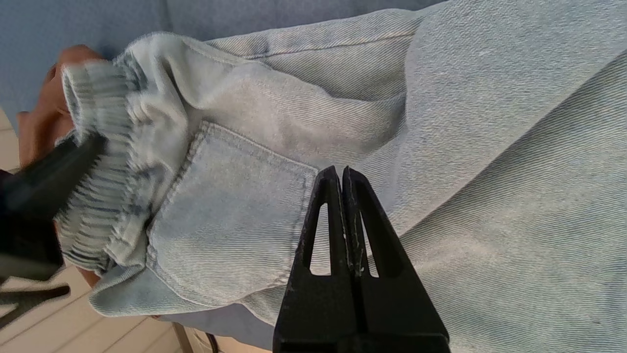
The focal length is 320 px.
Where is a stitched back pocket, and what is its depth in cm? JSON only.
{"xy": [225, 231], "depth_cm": 23.1}
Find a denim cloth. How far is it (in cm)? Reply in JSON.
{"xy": [458, 96], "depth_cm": 13.3}
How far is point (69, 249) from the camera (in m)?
0.261
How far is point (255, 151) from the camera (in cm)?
24.6
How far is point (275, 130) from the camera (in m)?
0.229
